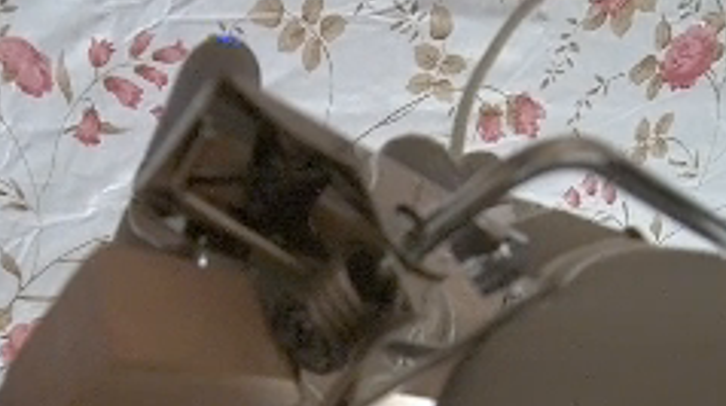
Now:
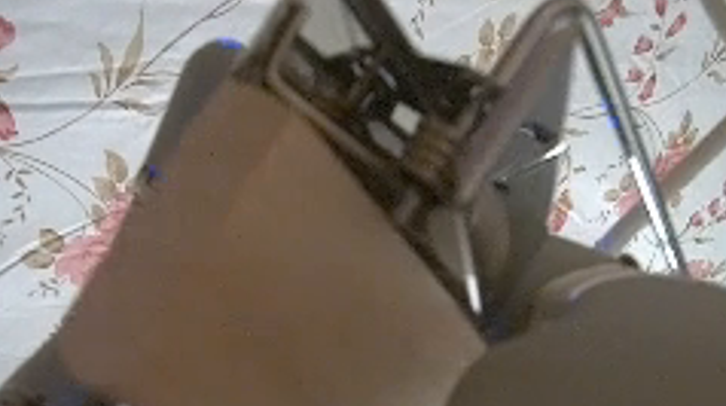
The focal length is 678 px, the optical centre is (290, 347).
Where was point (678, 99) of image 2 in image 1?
out of view
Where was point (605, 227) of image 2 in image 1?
out of view
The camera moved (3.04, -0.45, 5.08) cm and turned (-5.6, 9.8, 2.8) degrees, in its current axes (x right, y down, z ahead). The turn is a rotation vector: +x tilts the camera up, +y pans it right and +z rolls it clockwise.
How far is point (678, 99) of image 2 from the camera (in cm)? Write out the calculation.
Match in image 1: out of view, so can't triangulate
Depth by eye ≈ 69.8 cm
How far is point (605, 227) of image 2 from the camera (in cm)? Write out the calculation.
Match in image 1: out of view, so can't triangulate
Depth by eye ≈ 78.0 cm
